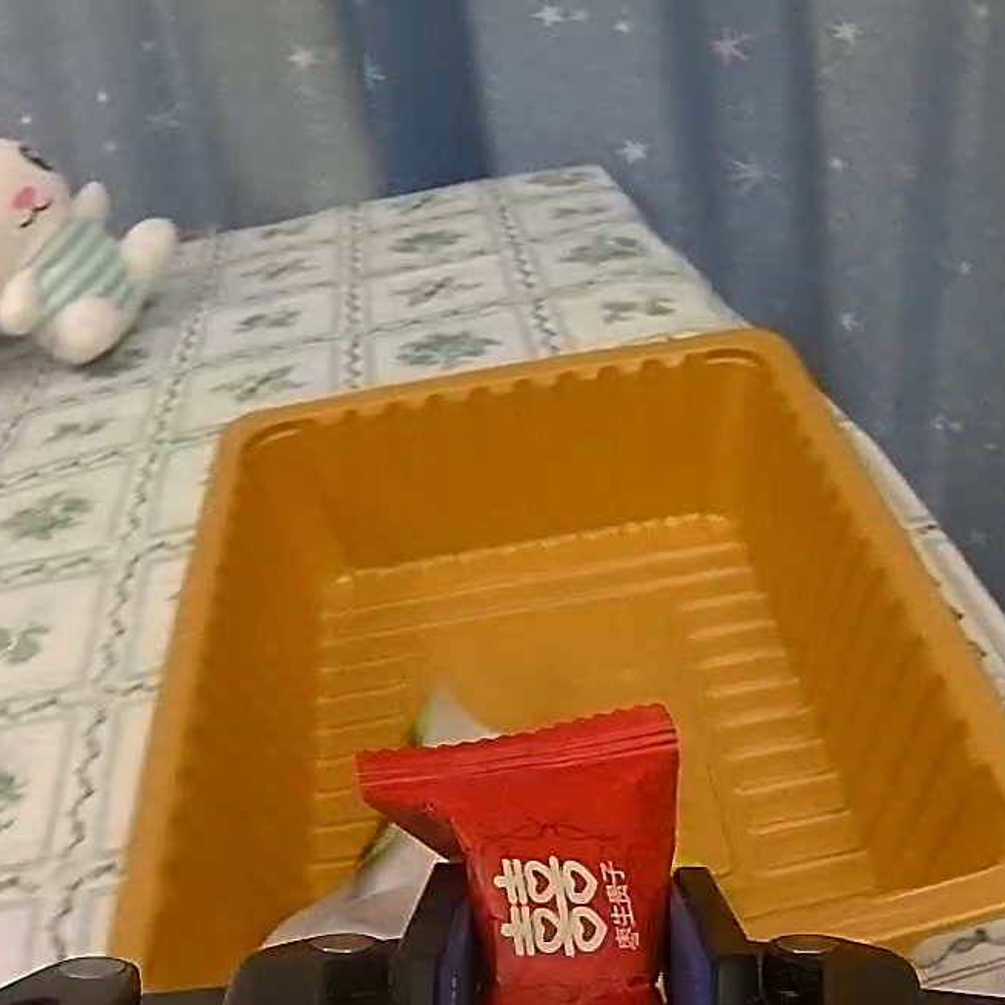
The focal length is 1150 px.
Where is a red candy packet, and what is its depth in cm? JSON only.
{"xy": [559, 821], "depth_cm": 13.9}
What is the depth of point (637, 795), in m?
0.143
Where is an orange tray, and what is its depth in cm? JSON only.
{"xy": [628, 523], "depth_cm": 44.6}
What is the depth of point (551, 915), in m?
0.128
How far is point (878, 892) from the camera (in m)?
0.302
